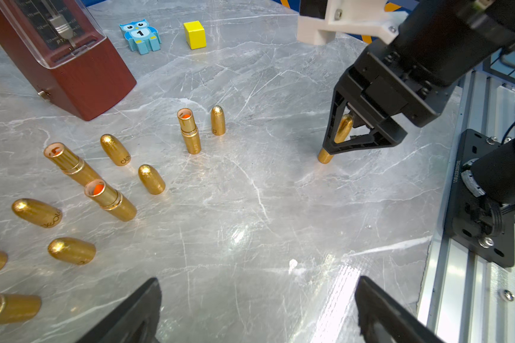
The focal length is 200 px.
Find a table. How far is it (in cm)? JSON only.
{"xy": [257, 200], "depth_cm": 23.8}
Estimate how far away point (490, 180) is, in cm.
24.8
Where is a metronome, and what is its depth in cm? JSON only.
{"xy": [57, 56], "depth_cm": 22.2}
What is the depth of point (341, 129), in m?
0.22
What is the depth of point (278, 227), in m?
0.23
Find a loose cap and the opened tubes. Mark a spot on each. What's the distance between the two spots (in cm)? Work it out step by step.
Loose cap: pixel (218, 121), depth ≈ 26.1 cm
Opened tubes: pixel (189, 132), depth ≈ 22.8 cm
Gap across the image ≈ 3.3 cm
Depth gap = 26.1 − 22.8 = 3.3 cm
Straight-line distance = √(gap across the image² + depth gap²) = √(3.3² + 3.3²) = 4.7 cm
